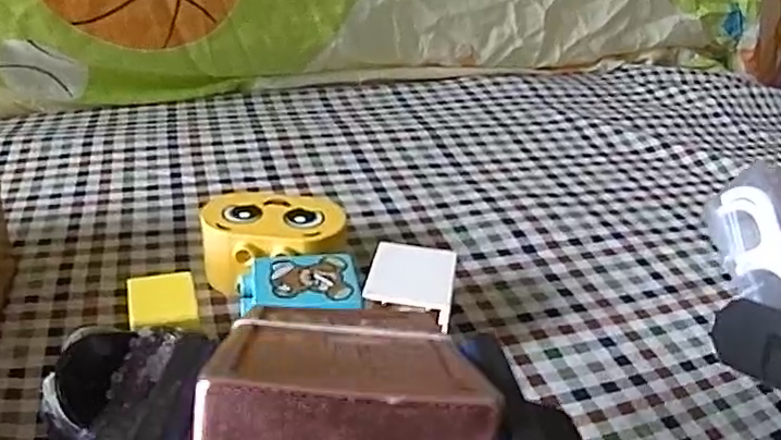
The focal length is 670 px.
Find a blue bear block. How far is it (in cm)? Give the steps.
Position in the image: (302, 284)
Opposite edges: (237, 288), (361, 279)
Span in the image = √((361 - 237)² + (288 - 279)²) = 124 px
Actual span ≈ 4.5 cm
Distance = focal length × actual span / span in the image = 670 × 4.5 / 124 = 24.3 cm
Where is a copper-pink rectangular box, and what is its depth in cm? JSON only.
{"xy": [344, 412], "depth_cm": 8.3}
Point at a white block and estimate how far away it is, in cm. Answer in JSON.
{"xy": [411, 281], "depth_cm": 24.1}
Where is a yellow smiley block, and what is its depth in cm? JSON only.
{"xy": [270, 229], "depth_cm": 26.9}
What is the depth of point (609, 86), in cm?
53.1
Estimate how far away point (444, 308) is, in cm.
22.8
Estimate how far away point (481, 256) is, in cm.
31.0
